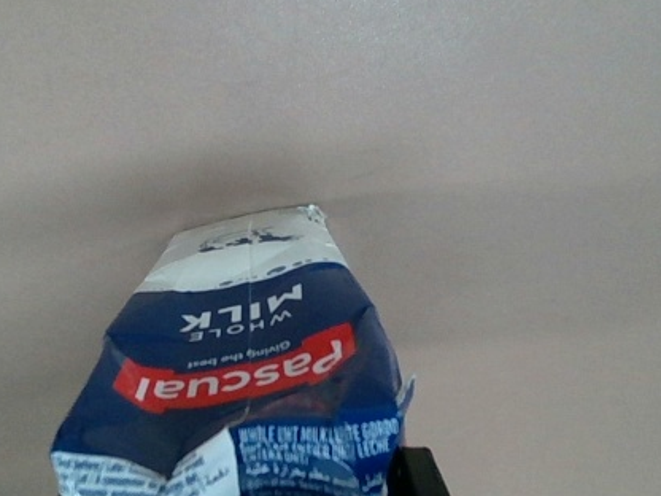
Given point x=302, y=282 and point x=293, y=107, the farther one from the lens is point x=293, y=107.
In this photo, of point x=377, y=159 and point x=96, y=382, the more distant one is point x=377, y=159.
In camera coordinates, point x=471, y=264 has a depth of 0.31 metres.
